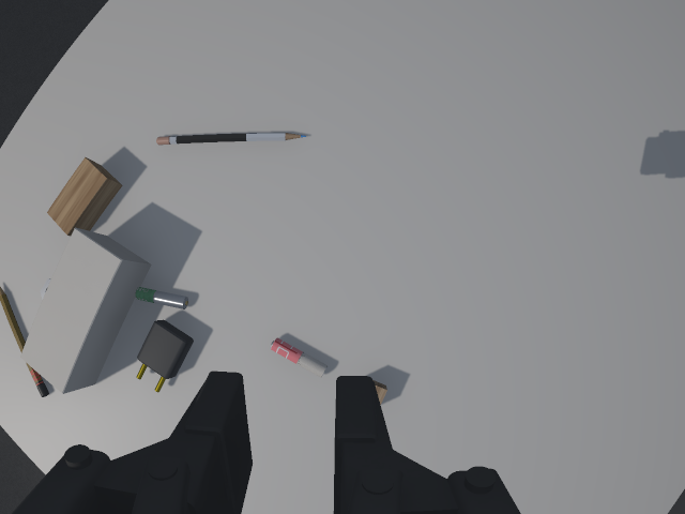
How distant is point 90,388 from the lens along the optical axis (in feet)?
1.151

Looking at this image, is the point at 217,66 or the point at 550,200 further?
the point at 217,66

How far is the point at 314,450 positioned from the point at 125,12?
0.443 m

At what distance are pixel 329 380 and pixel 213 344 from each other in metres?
0.095

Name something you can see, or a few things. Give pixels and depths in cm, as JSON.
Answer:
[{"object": "charger", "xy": [164, 351], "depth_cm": 33.1}, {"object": "pencil", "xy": [227, 137], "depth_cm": 35.6}, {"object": "battery", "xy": [299, 357], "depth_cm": 33.5}, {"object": "block", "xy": [84, 197], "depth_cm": 33.7}, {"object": "box", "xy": [82, 310], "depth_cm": 30.5}]

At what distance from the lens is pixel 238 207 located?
358mm

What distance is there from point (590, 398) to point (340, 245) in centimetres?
24.1

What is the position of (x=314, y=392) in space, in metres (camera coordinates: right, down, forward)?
(-0.021, 0.104, 0.343)

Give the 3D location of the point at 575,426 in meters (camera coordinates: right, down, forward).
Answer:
(0.192, 0.139, 0.329)

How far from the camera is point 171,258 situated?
35.7cm

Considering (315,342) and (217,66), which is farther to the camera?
(217,66)

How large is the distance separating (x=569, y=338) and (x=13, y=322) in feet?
1.607

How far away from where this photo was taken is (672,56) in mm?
352

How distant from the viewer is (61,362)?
11.91 inches

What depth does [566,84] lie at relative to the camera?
354 millimetres

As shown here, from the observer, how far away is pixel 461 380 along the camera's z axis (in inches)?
13.30

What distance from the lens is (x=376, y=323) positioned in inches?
13.58
